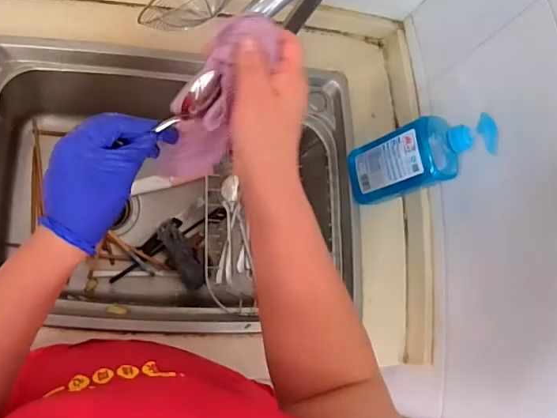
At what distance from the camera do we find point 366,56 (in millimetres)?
879

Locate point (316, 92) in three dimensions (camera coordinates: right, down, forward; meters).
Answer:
(0.070, -0.196, 0.824)

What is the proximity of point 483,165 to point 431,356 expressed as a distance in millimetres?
304

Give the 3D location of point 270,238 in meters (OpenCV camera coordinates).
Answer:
(-0.006, 0.022, 0.377)

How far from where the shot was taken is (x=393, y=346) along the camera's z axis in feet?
2.59

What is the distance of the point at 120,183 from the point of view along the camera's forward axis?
1.173ft

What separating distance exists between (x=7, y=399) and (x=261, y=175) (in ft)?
0.90

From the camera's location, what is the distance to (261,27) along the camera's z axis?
14.05 inches

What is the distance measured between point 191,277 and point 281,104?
1.784 ft

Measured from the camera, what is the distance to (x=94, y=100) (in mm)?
861

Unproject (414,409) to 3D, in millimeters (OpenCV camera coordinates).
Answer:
(242, 336, 751)

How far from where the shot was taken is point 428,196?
31.26 inches

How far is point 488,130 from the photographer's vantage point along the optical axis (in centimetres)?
58.7

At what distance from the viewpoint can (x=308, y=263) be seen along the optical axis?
37.5cm

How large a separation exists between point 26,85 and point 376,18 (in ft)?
2.11

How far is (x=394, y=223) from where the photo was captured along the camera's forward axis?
2.658ft
